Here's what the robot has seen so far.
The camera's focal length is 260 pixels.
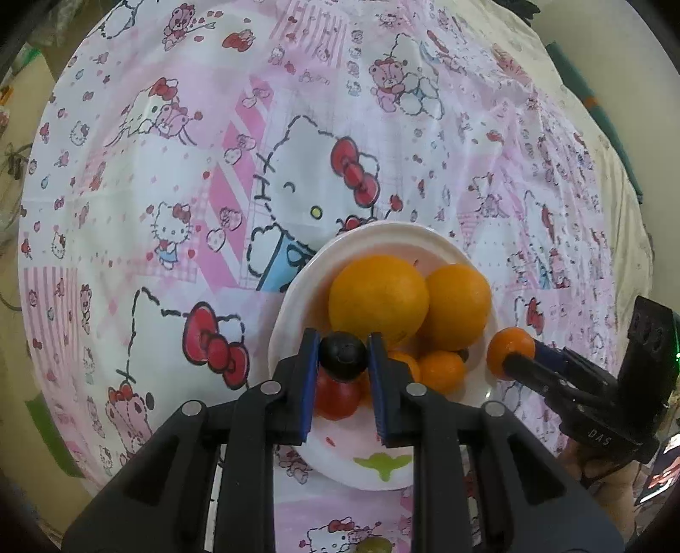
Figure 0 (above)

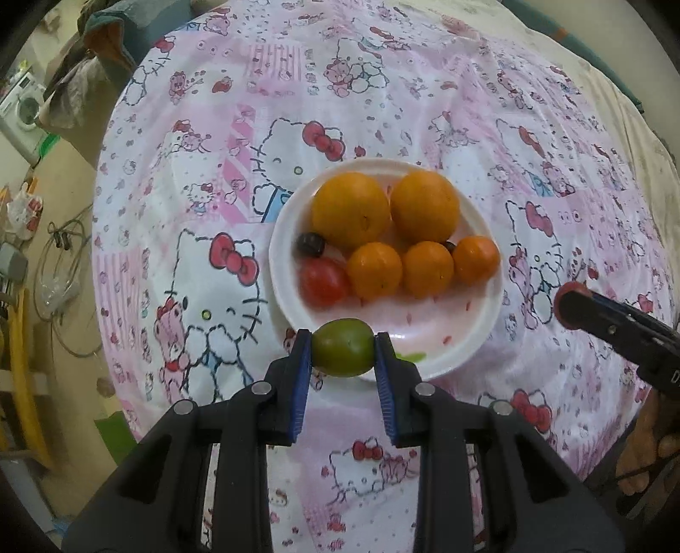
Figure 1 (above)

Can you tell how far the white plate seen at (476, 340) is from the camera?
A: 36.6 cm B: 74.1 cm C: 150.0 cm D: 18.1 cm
D: 18.1 cm
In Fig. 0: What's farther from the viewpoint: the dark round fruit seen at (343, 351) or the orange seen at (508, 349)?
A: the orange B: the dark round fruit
A: the orange
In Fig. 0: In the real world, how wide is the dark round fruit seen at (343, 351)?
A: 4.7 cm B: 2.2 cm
B: 2.2 cm
